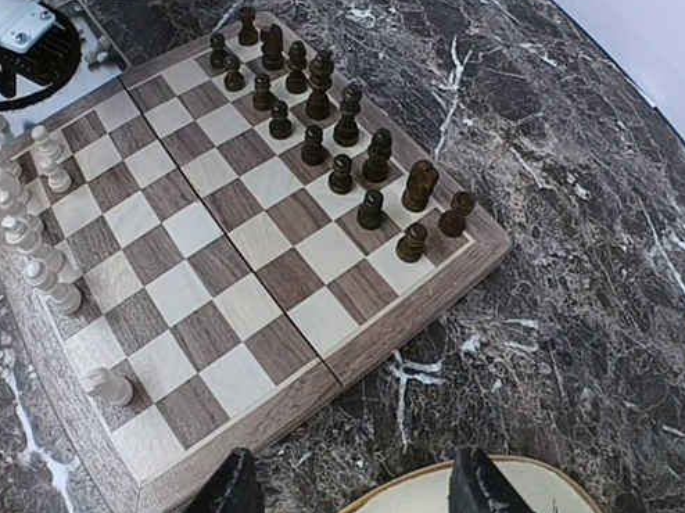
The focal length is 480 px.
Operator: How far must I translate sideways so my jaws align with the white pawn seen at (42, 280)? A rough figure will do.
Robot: left by 16 cm
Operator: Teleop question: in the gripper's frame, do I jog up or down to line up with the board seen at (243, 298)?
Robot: down
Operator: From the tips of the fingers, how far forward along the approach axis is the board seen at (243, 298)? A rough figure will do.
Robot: 15 cm
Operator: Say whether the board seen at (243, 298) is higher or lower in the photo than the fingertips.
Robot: higher
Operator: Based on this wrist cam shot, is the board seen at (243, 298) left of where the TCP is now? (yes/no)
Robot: yes
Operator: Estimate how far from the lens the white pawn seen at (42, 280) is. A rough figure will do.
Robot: 21 cm
